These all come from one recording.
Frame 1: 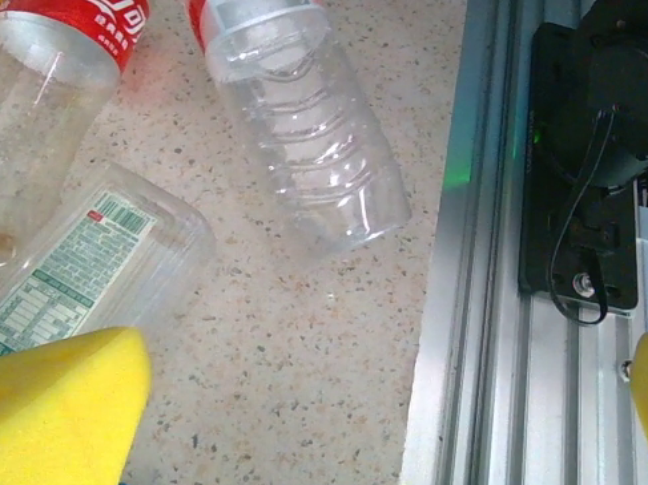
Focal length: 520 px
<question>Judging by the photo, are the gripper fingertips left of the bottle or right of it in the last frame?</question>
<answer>right</answer>
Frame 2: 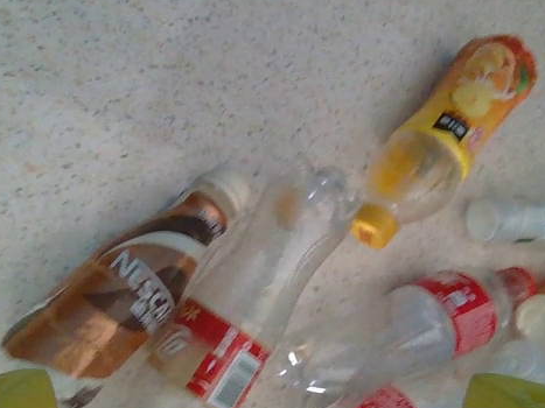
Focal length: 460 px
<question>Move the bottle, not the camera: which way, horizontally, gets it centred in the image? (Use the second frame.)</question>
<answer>left</answer>
